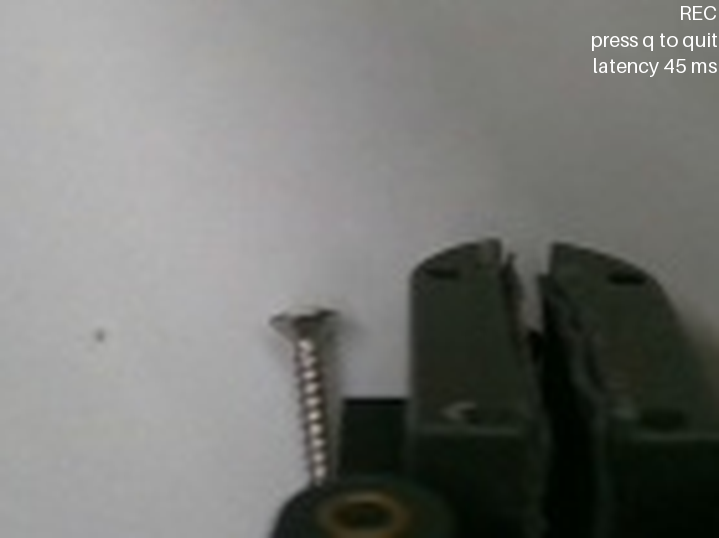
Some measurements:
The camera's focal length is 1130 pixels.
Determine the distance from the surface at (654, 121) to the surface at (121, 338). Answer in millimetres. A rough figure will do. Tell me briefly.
Best guess: 61mm.
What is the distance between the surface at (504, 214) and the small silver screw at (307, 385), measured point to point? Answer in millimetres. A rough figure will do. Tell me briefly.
That's roughly 27mm.
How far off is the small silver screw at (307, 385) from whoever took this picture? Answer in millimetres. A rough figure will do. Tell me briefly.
It's roughly 114mm from the lens.
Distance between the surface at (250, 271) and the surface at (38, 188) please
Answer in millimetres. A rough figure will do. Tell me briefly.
Approximately 25mm.
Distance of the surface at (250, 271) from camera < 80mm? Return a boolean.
False
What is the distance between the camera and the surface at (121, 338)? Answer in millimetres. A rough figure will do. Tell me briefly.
Close to 118mm.
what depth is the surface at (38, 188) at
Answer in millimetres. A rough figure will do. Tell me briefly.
Maybe 123mm.
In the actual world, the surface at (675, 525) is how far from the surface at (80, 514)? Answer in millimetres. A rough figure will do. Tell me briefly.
It's about 64mm.
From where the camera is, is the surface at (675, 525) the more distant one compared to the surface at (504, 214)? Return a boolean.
False
